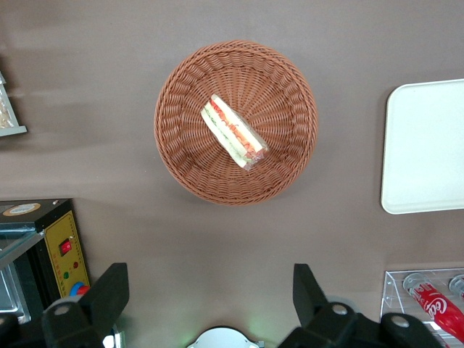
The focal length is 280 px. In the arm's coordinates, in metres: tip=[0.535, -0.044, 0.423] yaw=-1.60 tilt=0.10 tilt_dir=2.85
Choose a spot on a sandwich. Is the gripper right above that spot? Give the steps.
Sandwich: at (233, 132)
Spot straight below the gripper: (232, 148)
Gap right in the picture ≈ 0.006 m
Gap up in the picture ≈ 0.043 m
Picture right, in the arm's axes = (cos(yaw), sin(yaw)) = (cos(-1.60), sin(-1.60)) = (-0.029, -1.000)
Picture up, in the arm's axes = (-sin(yaw), cos(yaw)) = (1.000, -0.029)
Move = gap right × picture right + gap up × picture up = 0.006 × (-0.029, -1.000) + 0.043 × (1.000, -0.029) = (0.043, -0.007) m
Goal = tip + move = (0.535, -0.044) + (0.043, -0.007) = (0.578, -0.051) m
Length of the move = √(0.043² + (-0.007)²) = 0.044 m
Lined up (within 0.02 m)? 0.044 ≥ 0.02, so no
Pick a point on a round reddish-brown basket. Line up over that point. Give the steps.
Round reddish-brown basket: at (167, 138)
Spot straight below the gripper: (232, 148)
Gap right in the picture ≈ -0.118 m
Gap up in the picture ≈ 0.029 m
Picture right, in the arm's axes = (cos(yaw), sin(yaw)) = (cos(-1.60), sin(-1.60)) = (-0.029, -1.000)
Picture up, in the arm's axes = (-sin(yaw), cos(yaw)) = (1.000, -0.029)
Move = gap right × picture right + gap up × picture up = -0.118 × (-0.029, -1.000) + 0.029 × (1.000, -0.029) = (0.032, 0.117) m
Goal = tip + move = (0.535, -0.044) + (0.032, 0.117) = (0.567, 0.073) m
Length of the move = √(0.032² + 0.117²) = 0.121 m
Already lined up (within 0.02 m)? 0.121 ≥ 0.02, so no
